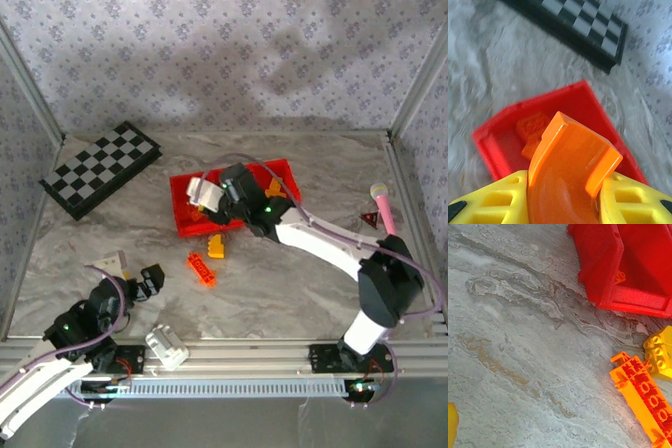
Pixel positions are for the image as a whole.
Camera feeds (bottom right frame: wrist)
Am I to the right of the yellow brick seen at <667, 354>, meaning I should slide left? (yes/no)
No
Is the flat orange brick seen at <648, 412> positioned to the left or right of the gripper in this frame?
Right
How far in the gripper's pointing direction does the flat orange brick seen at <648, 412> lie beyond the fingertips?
91 mm
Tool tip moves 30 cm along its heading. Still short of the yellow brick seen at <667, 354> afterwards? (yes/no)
No
